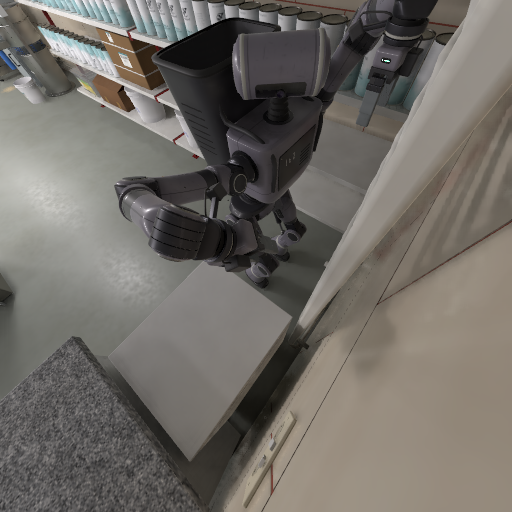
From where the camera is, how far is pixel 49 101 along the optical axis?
340.7 centimetres

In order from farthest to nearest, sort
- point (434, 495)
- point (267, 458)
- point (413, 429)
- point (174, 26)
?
point (174, 26), point (267, 458), point (413, 429), point (434, 495)

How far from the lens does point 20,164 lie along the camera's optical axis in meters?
2.667

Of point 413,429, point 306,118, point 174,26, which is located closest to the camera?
point 413,429

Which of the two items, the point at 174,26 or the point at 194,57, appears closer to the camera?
the point at 194,57

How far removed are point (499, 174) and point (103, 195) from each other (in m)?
2.889

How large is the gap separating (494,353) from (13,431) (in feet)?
3.236

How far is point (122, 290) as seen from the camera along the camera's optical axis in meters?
1.766

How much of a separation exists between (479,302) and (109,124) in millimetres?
4046

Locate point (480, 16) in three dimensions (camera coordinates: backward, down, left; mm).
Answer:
(-102, -114, -107)

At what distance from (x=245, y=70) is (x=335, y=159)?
97.3 centimetres

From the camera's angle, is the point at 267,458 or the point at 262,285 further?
the point at 262,285

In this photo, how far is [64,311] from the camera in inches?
67.34

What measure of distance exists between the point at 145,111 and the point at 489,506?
299.9 centimetres

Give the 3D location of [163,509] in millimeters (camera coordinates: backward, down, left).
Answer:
(-480, 571, 208)

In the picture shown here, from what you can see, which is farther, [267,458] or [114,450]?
[114,450]

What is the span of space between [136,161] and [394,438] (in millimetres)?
3119

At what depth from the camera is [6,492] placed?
20.07 inches

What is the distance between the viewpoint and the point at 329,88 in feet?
2.393

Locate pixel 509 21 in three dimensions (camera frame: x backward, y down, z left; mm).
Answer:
(-97, -107, -116)

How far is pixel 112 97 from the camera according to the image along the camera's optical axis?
8.141 feet

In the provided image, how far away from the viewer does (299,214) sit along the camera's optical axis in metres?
2.028

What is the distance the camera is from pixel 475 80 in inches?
4.55
